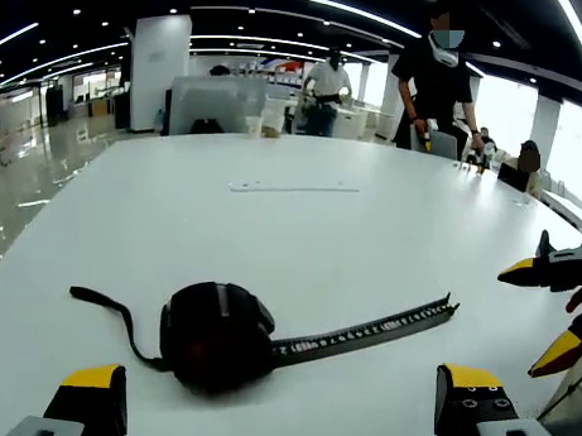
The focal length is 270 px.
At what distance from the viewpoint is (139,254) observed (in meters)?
0.326

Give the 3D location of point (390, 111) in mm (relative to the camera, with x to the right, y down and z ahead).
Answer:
(2275, -2489, 5518)

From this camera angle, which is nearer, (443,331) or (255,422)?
(255,422)

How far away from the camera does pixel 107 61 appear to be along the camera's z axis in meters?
3.968

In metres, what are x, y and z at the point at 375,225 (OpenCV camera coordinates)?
(0.157, 0.012, 0.480)

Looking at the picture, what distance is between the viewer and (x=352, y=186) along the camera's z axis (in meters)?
0.654

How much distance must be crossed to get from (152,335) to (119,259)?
147mm

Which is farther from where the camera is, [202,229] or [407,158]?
[407,158]

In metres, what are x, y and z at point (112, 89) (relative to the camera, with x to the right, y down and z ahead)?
(-3.646, -2.790, 4.162)

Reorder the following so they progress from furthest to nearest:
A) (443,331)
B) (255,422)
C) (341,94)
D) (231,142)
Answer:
1. (341,94)
2. (231,142)
3. (443,331)
4. (255,422)

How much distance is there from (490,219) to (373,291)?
598mm

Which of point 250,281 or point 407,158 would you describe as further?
point 407,158

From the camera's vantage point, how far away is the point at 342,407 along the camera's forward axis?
0.181 meters

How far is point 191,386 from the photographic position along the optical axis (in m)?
0.183

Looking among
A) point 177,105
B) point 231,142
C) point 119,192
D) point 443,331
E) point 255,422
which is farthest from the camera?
point 177,105

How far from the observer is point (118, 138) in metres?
4.009

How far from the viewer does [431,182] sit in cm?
83.8

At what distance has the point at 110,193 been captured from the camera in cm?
48.6

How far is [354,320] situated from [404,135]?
57.74 inches

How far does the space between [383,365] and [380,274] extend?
0.149 meters

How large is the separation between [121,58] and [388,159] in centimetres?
590.7

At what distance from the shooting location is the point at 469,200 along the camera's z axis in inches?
29.65

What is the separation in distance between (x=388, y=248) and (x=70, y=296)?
470mm
